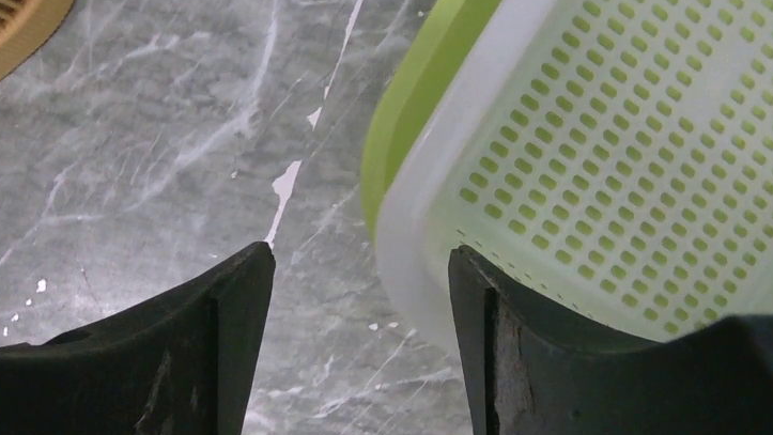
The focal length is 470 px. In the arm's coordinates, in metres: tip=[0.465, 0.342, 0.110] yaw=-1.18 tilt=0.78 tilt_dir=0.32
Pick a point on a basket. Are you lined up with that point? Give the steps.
Basket: at (613, 161)
Spot straight below the gripper: (354, 216)
Error right in the image ≈ 0.138 m
Error up in the image ≈ 0.028 m
Image right, in the arm's axes = (cos(yaw), sin(yaw)) = (cos(-1.18), sin(-1.18)) = (0.381, -0.925)
Image up, in the arm's axes = (-sin(yaw), cos(yaw)) = (0.925, 0.381)
Move = error right × image right + error up × image up = 0.138 × (0.381, -0.925) + 0.028 × (0.925, 0.381) = (0.078, -0.117) m
Goal = tip + move = (0.465, 0.342) + (0.078, -0.117) = (0.543, 0.225) m
Distance to move = √(0.078² + (-0.117)²) = 0.141 m
Lined up (within 0.02 m)? 0.141 ≥ 0.02, so no
